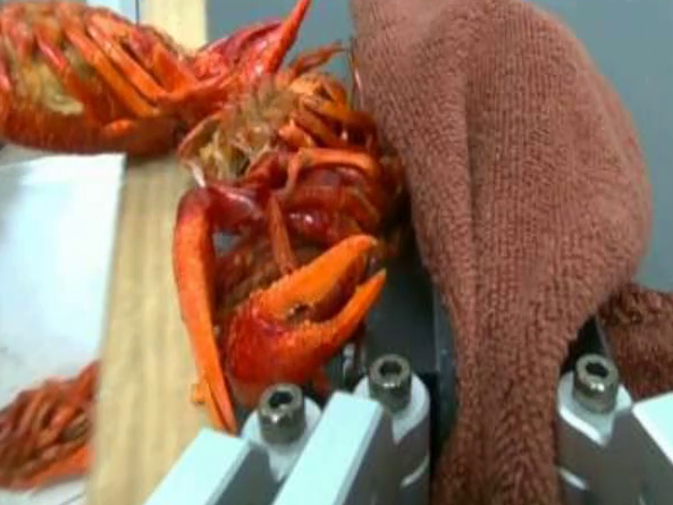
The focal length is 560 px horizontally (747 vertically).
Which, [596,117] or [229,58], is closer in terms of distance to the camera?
[596,117]

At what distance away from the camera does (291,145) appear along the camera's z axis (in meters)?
0.140

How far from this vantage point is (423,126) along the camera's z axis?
118 mm

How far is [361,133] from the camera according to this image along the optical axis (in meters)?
0.142

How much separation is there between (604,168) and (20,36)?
151 millimetres

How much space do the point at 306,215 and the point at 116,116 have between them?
0.066 metres

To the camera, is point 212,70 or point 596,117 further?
point 212,70

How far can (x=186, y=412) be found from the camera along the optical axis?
0.397 feet

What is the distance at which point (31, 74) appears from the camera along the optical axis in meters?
0.158

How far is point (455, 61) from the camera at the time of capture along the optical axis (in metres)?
0.122

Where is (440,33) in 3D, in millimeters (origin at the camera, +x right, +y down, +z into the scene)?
(25, -39, 128)

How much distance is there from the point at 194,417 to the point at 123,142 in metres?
0.073

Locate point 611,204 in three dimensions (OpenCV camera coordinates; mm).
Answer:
(57, -7, 108)

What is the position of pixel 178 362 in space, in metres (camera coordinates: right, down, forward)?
(-0.034, 0.018, 0.129)

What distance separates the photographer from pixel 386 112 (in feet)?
0.420

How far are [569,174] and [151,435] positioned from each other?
95 millimetres

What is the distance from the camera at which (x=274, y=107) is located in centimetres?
14.7

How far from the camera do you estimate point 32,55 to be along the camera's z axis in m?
0.158

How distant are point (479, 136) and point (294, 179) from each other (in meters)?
0.044
